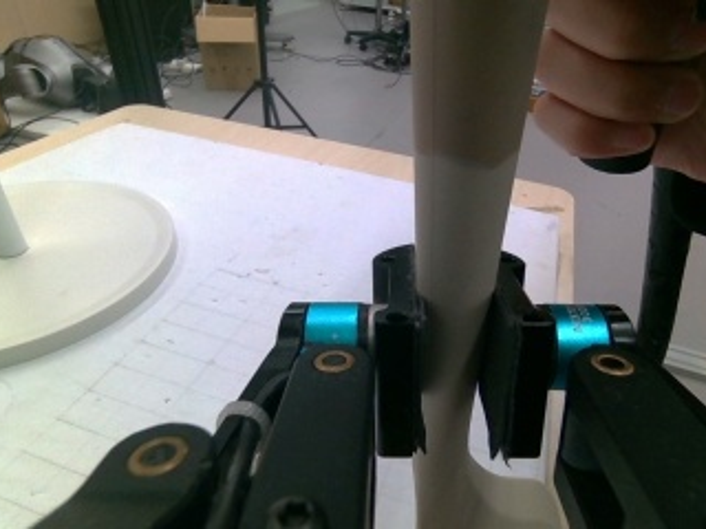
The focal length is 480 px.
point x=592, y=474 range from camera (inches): 2.7
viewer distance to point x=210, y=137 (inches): 22.6
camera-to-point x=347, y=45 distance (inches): 137.6
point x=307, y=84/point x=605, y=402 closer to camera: point x=605, y=402
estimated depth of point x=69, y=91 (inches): 86.6
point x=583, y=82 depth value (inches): 5.7
